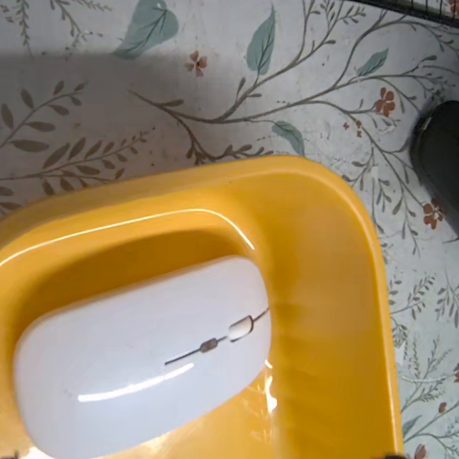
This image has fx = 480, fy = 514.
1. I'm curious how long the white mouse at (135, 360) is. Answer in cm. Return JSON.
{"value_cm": 10.5}
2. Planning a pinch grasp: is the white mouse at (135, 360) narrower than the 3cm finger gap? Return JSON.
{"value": false}
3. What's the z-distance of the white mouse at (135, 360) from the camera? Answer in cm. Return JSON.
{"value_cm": 17.2}
